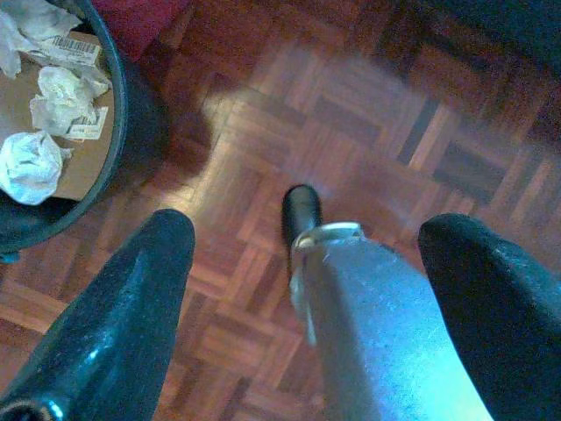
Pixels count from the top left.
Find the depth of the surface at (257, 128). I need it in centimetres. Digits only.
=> 61.6
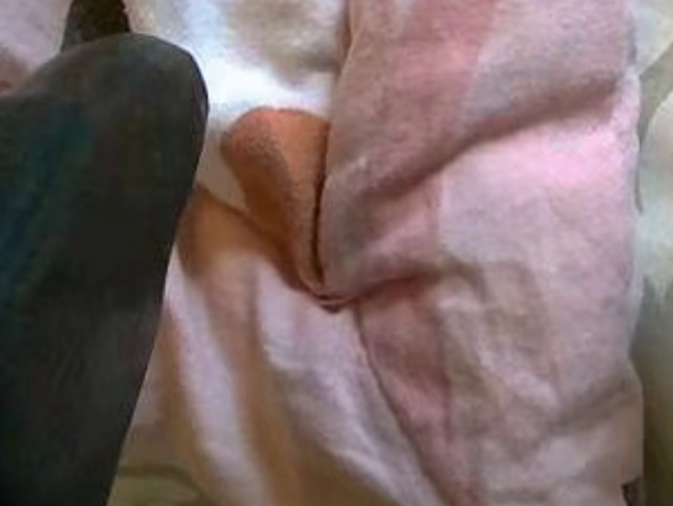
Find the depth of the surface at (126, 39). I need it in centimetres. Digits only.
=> 9.5
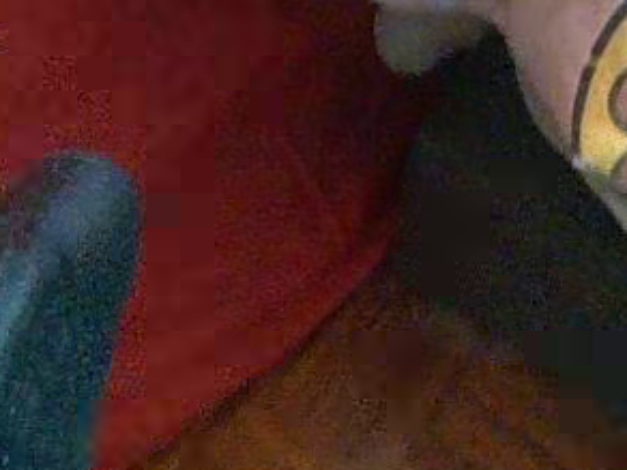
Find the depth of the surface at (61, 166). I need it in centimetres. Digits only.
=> 9.1
